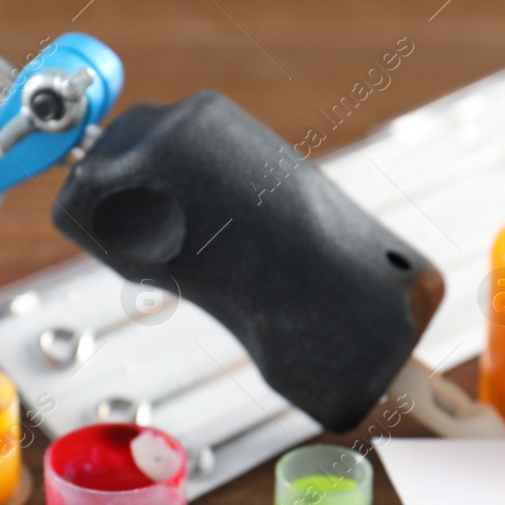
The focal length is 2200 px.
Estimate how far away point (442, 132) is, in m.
0.365
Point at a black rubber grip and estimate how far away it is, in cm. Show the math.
Location: (254, 249)
Edges: (103, 137), (408, 357)
Apparent size = sqrt((408 - 103)**2 + (357 - 137)**2) = 376 px
Actual size ~ 4.9 cm
Distance from the camera = focal length * actual size / apparent size = 2200 * 4.9 / 376 = 28.7 cm
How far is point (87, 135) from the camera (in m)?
0.287
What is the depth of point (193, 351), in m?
0.323
